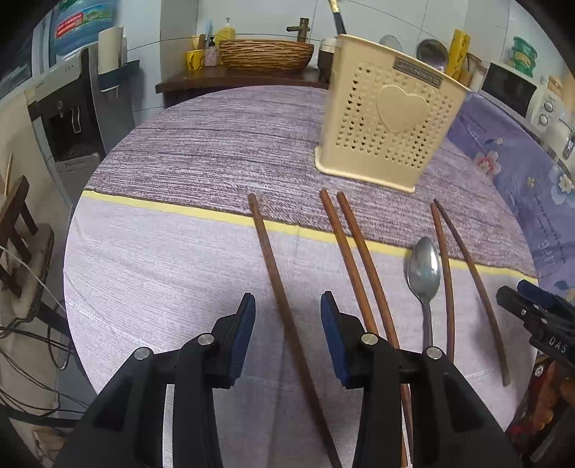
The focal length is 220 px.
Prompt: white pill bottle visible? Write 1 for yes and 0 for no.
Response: 0

Prompt: Of pixel (x=357, y=157) and the wicker basket at (x=266, y=54), which lies nearer to the camera?
Response: It looks like pixel (x=357, y=157) is nearer.

Prompt: From the camera, how far is the cream perforated utensil holder? Answer in inches. Roughly is fine.
Response: Somewhere near 7 inches.

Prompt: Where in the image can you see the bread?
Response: I don't see any bread in this image.

